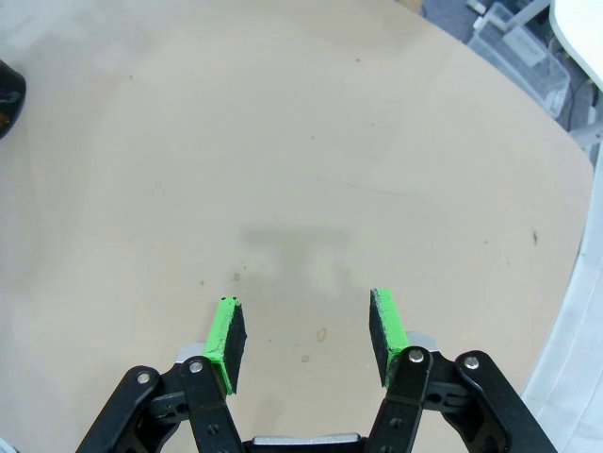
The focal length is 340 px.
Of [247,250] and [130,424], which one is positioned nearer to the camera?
[130,424]

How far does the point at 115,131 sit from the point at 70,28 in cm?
14.5

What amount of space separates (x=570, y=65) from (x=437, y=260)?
2.017 metres

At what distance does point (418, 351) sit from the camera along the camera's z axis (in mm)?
97

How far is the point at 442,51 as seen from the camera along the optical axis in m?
0.280

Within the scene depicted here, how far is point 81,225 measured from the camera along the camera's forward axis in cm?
23.5

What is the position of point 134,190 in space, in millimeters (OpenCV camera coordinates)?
(-130, -33, 242)

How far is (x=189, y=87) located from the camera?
0.251 metres

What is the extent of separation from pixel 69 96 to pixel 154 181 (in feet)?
0.411

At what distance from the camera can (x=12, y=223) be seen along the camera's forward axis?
0.227 m

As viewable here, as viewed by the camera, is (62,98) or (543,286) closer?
(62,98)

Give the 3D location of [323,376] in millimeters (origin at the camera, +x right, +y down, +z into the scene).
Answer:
(17, 112, 251)

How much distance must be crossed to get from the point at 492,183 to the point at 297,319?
0.210 m

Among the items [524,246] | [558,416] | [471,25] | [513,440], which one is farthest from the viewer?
[471,25]

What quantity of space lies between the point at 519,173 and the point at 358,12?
0.217 meters

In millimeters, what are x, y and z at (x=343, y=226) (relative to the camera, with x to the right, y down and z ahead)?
(31, -5, 259)

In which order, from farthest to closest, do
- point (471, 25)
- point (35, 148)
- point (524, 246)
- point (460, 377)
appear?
1. point (471, 25)
2. point (524, 246)
3. point (35, 148)
4. point (460, 377)

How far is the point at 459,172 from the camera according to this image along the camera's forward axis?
10.78 inches

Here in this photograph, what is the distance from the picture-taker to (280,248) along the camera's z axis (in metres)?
0.253

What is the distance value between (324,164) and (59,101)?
0.246 m

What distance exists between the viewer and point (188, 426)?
0.777 feet

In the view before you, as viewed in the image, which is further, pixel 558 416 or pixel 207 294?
pixel 558 416

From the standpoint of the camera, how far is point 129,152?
0.797 feet
